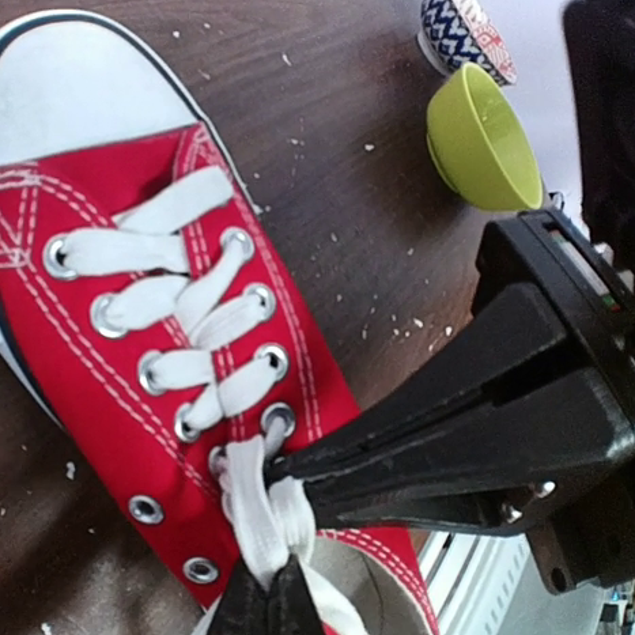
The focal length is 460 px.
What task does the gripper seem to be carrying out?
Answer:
Lacing or tying a shoe
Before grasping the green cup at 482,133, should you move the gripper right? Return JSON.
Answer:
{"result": true}
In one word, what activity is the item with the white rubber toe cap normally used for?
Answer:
Walking
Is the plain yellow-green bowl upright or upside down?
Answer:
The yellow-green bowl is upright.
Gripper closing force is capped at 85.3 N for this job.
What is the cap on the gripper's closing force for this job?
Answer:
The gripper's closing force is capped at 85.3 N.
